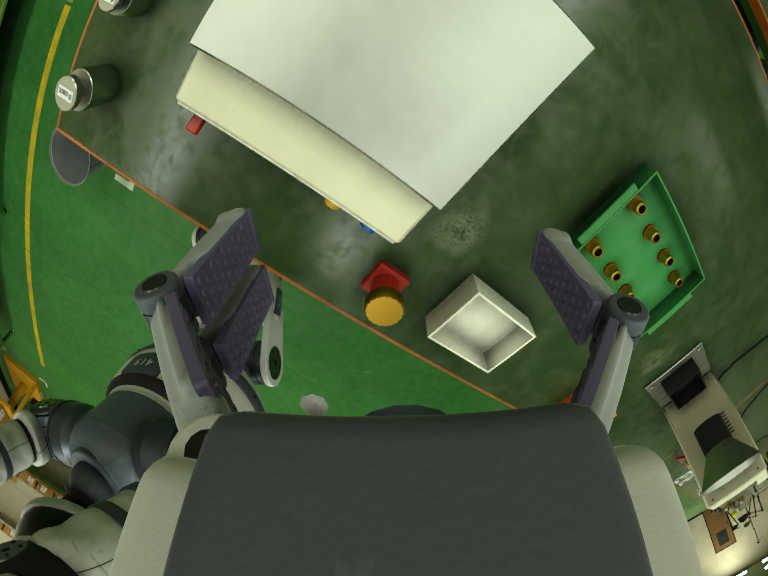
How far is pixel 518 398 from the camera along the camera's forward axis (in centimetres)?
58.0

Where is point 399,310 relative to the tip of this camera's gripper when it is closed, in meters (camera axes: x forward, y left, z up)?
(0.247, -0.011, -0.037)

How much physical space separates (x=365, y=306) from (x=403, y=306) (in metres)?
0.041

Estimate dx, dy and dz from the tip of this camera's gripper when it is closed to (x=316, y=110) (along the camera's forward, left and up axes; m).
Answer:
(0.106, 0.057, 0.123)

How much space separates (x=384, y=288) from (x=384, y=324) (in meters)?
0.043

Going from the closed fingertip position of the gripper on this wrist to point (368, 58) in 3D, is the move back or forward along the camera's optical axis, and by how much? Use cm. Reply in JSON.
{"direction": "forward", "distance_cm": 8.3}

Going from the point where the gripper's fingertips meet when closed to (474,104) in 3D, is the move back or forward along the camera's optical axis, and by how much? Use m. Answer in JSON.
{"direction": "forward", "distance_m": 0.101}

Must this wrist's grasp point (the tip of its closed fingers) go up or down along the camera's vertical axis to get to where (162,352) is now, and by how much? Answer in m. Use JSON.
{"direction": "down", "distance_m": 0.027}

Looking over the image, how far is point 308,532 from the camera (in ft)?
0.053

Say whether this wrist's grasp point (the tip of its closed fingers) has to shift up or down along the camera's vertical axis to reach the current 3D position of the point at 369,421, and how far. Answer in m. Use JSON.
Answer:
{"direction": "down", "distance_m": 0.022}

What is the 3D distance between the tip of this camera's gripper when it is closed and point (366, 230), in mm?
220

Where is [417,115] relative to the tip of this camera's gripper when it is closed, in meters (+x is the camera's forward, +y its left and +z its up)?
(0.108, -0.020, 0.118)

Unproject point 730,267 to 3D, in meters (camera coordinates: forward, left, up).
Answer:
(0.402, -0.621, 0.037)

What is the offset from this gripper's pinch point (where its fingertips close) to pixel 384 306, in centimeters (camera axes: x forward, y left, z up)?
(24.4, 0.5, -3.2)

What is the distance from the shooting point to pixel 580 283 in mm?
97

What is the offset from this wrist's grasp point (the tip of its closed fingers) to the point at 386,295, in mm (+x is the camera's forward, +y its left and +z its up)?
(238, 3, -20)

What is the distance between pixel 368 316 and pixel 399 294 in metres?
0.042

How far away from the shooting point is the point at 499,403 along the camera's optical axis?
1.897 m

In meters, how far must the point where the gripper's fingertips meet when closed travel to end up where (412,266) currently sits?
0.291

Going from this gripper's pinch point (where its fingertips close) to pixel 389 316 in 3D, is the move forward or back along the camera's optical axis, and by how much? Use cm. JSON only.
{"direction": "forward", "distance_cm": 25.2}
